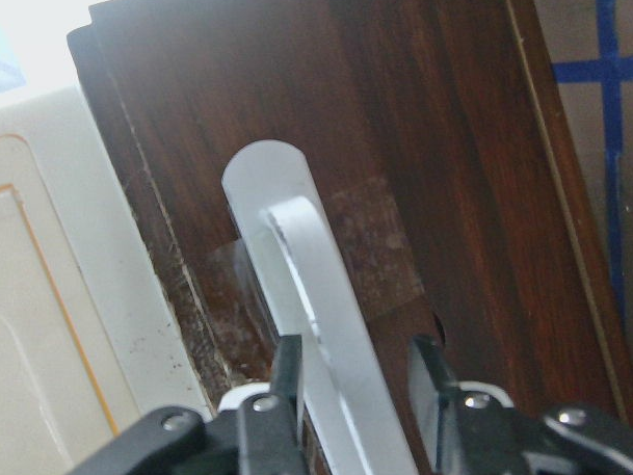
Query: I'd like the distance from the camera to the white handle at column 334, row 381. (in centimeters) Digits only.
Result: 15.3
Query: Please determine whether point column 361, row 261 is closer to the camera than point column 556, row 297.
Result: Yes
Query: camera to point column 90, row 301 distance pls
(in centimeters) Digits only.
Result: 20.1
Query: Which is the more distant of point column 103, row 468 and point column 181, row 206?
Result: point column 181, row 206
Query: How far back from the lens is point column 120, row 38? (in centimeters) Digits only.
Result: 18.5
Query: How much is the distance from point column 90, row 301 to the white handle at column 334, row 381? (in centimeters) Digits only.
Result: 11.1
